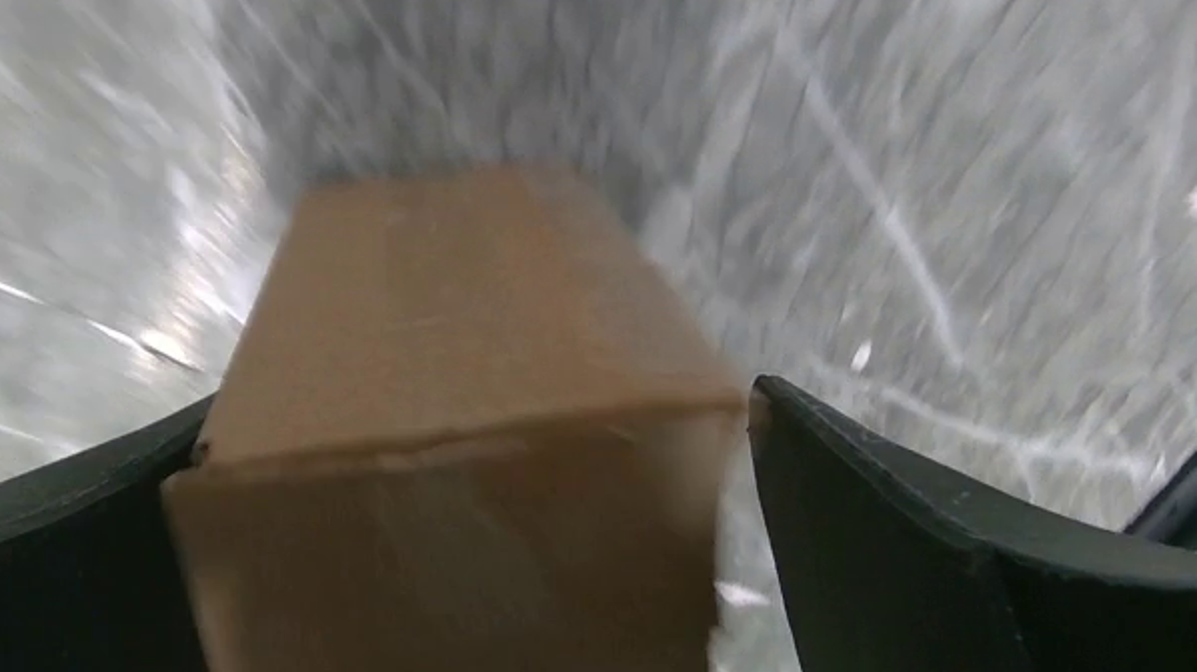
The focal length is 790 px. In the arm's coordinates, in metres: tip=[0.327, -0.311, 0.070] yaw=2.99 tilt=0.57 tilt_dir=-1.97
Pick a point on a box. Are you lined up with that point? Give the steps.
Box: at (443, 519)
Going straight down, the gripper lands at: (522, 388)
Error right in the image ≈ -0.015 m
Error up in the image ≈ 0.014 m (measured parallel to the ground, though from here the point appears below the landing spot)
Image right, in the arm's axes = (cos(yaw), sin(yaw)) = (cos(2.99), sin(2.99)) = (-0.989, 0.151)
Image up, in the arm's axes = (-sin(yaw), cos(yaw)) = (-0.151, -0.989)
Move = error right × image right + error up × image up = -0.015 × (-0.989, 0.151) + 0.014 × (-0.151, -0.989) = (0.013, -0.016) m
New position = tip + move = (0.327, -0.311) + (0.013, -0.016) = (0.340, -0.327) m
Length of the move = √(0.013² + (-0.016)²) = 0.021 m
Lined up (within 0.02 m)? 0.021 ≥ 0.02, so no
